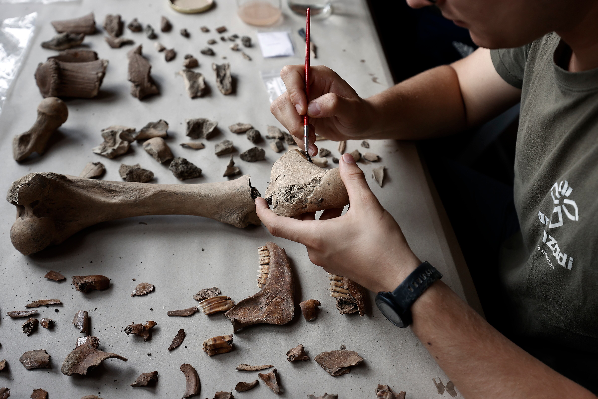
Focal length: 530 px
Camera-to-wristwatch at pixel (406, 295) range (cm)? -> 48.4 cm.
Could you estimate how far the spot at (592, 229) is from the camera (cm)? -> Depth: 46.4 cm.
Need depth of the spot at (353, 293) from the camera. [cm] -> Estimated at 57.3 cm.
